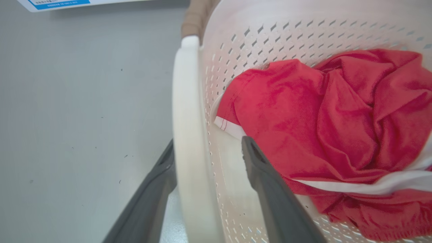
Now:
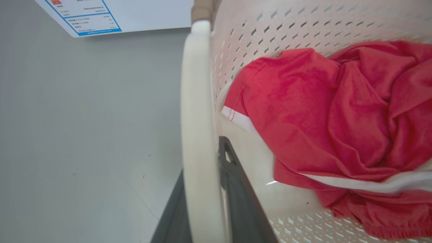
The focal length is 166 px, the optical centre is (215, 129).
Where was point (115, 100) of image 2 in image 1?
[114, 102]
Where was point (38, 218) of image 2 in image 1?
[33, 225]
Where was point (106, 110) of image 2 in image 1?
[104, 113]
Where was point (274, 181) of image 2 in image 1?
hidden
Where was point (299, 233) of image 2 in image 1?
out of view
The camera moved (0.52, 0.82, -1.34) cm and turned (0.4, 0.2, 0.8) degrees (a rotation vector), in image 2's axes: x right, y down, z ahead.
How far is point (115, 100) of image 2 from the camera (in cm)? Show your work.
Match in image 1: (114, 102)
Lens distortion: small
With the camera's turn undone = (114, 102) rotated by (-0.4, -0.2, -0.8) degrees = (113, 105)
Disparity in y = 105 − 100 = 5 px, too small to triangulate
Depth by eye ≈ 23.5 cm
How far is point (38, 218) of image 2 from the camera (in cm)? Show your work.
Match in image 1: (33, 225)
Lens distortion: too large to triangulate
Depth by eye ≈ 20.0 cm
